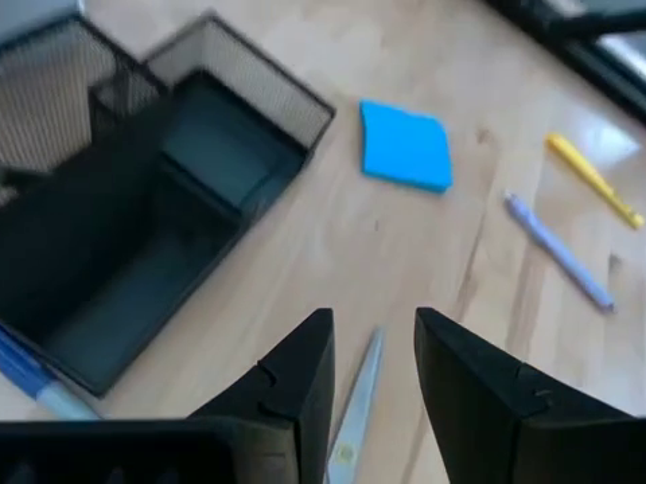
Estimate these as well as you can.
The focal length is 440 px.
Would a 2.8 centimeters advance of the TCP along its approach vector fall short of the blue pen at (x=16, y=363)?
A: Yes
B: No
A: Yes
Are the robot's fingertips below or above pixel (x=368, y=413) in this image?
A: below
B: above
B: above
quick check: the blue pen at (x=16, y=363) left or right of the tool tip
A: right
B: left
B: left
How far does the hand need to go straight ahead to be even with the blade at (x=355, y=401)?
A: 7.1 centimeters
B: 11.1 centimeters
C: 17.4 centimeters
B: 11.1 centimeters
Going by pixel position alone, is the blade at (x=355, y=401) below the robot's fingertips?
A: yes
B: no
A: yes
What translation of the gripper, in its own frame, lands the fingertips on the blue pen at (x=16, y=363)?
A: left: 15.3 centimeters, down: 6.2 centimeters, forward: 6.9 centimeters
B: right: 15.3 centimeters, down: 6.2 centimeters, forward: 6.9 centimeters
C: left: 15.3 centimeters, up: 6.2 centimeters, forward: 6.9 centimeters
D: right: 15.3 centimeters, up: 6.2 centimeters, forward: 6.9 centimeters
A: left: 15.3 centimeters, down: 6.2 centimeters, forward: 6.9 centimeters
